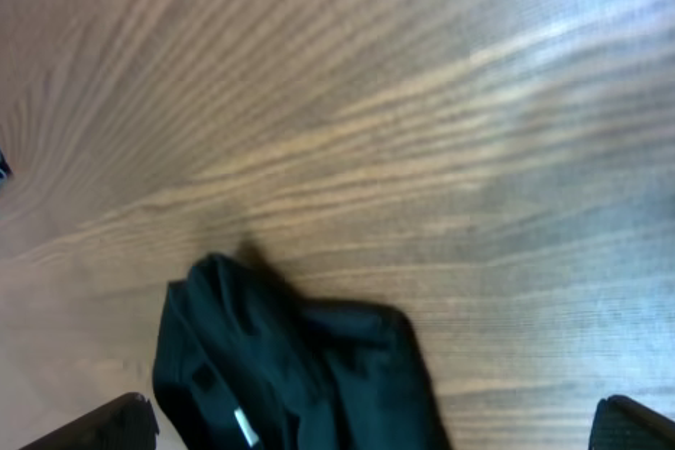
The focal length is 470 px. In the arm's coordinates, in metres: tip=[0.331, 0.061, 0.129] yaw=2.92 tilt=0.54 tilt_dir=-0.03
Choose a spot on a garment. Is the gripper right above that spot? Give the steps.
Garment: pixel (292, 362)
Going straight down, the gripper lands at: (542, 187)
Error right in the image ≈ -0.117 m
Error up in the image ≈ -0.126 m
Image right, in the arm's axes = (cos(yaw), sin(yaw)) = (cos(2.92), sin(2.92)) = (-0.976, 0.220)
Image up, in the arm's axes = (-sin(yaw), cos(yaw)) = (-0.220, -0.976)
Move = error right · image right + error up · image up = -0.117 · (-0.976, 0.220) + (-0.126) · (-0.220, -0.976) = (0.142, 0.097) m
New position = tip + move = (0.331, 0.061) + (0.142, 0.097) = (0.473, 0.158) m
Distance to move = √(0.142² + 0.097²) = 0.172 m
Lined up (within 0.02 m)? 0.172 ≥ 0.02, so no
